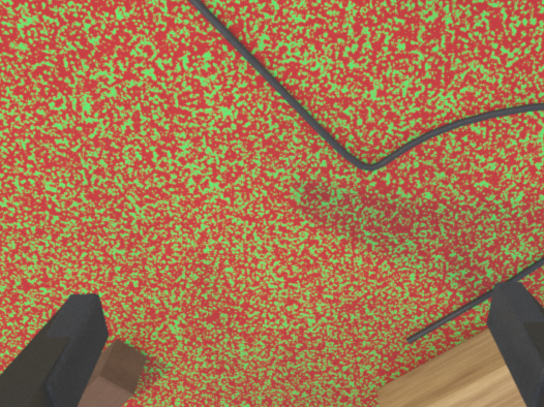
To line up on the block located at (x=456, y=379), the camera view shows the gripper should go down.
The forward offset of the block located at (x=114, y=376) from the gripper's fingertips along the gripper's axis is 0.071 m.
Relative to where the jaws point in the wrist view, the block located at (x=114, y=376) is 0.105 m down.
